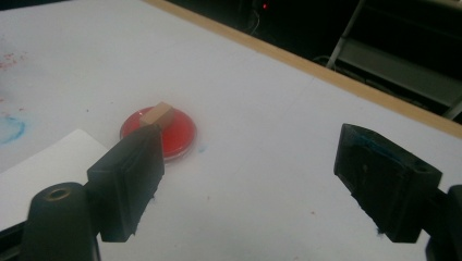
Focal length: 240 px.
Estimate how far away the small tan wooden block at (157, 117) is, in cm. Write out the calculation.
Physical span ~ 2.3 cm
Opposite edges: (150, 110), (166, 126)
Span in pixels = sqrt((166 - 150)**2 + (126 - 110)**2) = 23 px
Depth = focal length * physical span / span in pixels = 240 * 2.3 / 23 = 24.0 cm
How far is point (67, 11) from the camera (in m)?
0.46
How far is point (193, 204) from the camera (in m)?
0.21
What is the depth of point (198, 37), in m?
0.47
